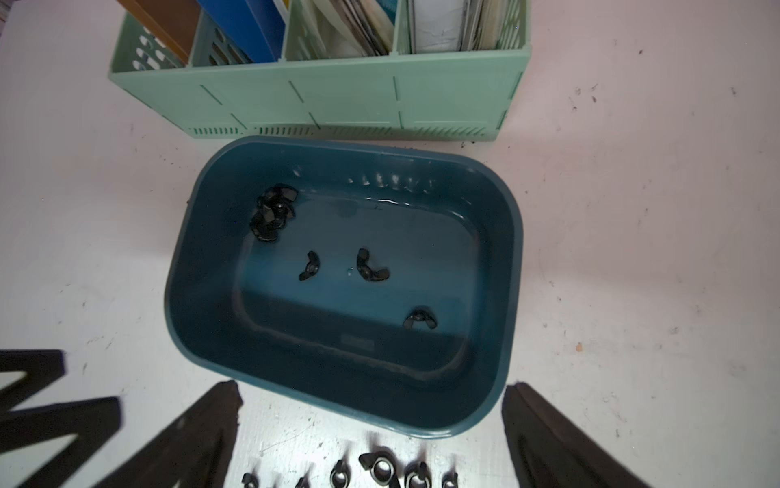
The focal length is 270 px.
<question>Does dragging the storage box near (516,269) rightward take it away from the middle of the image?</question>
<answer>yes</answer>
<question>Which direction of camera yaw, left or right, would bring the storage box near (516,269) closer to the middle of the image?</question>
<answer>right</answer>
